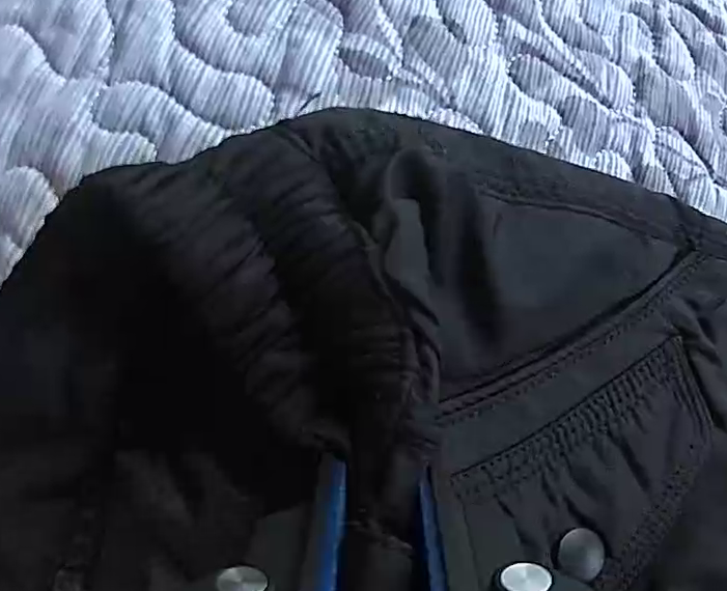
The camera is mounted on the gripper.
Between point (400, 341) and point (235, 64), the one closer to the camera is point (400, 341).
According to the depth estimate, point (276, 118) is 16.3 cm from the camera.
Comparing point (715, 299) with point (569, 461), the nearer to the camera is point (569, 461).
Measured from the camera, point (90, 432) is 12.5 cm away.
